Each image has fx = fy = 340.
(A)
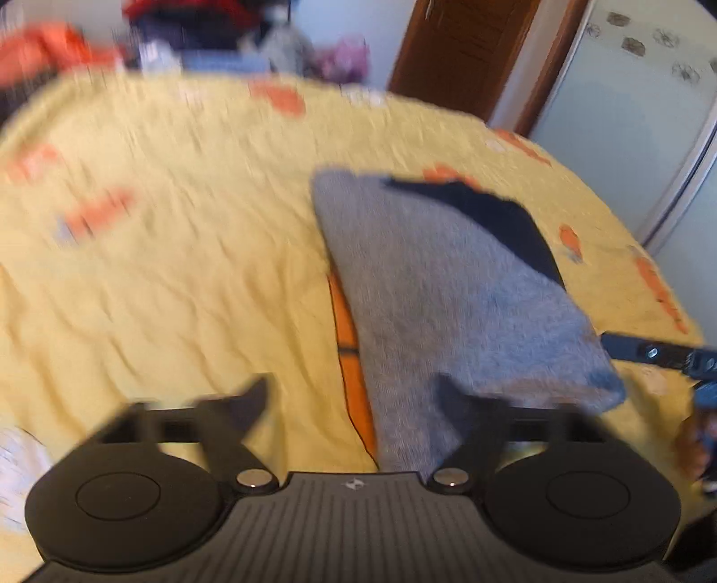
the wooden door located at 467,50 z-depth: 179 centimetres.
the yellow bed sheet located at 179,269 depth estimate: 22 centimetres.
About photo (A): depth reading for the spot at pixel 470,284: 23 centimetres.
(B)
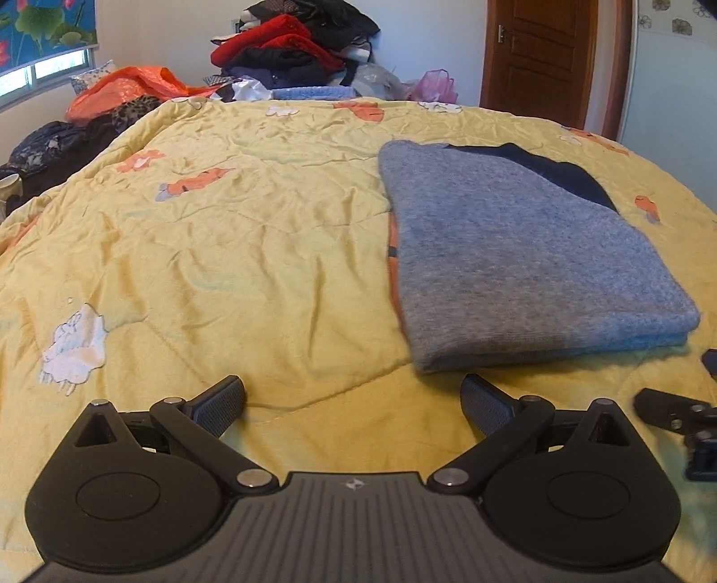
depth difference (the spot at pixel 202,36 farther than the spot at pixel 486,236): 153 centimetres.
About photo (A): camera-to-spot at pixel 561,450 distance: 6 centimetres.
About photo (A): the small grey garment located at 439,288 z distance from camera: 23 centimetres.
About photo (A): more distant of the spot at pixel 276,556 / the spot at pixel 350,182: The spot at pixel 350,182.
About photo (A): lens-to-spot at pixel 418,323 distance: 21 centimetres.
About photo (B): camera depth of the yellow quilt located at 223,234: 24 centimetres.
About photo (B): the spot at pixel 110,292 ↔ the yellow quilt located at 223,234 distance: 10 centimetres.
